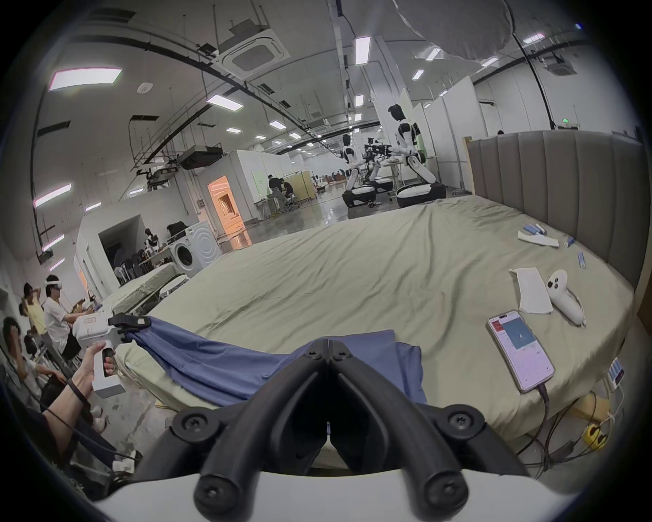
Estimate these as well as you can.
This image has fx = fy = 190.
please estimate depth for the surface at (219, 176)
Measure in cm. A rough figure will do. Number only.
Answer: 675
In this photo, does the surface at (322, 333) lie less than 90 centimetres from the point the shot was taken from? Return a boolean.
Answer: true
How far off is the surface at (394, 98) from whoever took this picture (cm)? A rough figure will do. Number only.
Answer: 431
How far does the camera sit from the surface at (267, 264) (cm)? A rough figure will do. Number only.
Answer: 88
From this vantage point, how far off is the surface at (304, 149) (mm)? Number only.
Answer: 7133
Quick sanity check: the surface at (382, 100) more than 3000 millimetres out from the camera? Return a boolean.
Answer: true
